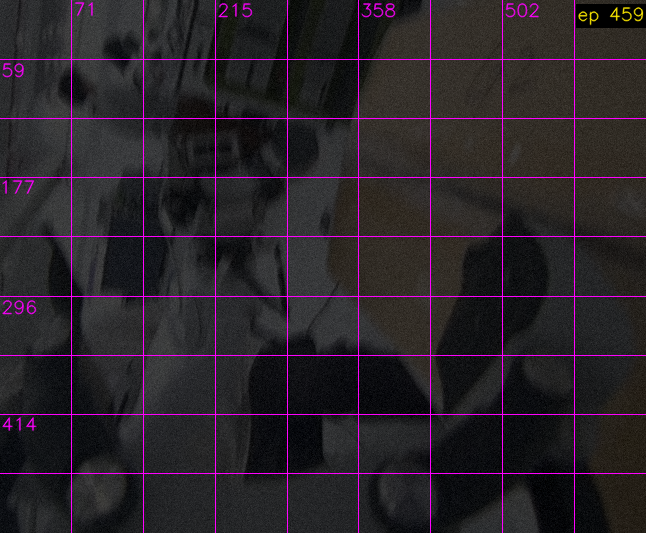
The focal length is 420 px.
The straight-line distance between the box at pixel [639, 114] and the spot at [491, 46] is 0.10 metres.
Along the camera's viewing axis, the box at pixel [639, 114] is 0.17 metres out.
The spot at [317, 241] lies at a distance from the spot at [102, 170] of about 5.00 metres.
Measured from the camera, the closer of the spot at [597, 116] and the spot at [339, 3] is the spot at [597, 116].
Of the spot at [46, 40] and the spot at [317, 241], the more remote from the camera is the spot at [46, 40].
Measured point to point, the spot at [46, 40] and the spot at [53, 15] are 0.40 metres apart.
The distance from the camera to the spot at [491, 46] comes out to 0.23 metres.
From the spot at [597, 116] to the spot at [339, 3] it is 1.95 metres.
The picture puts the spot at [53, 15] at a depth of 5.20 metres.
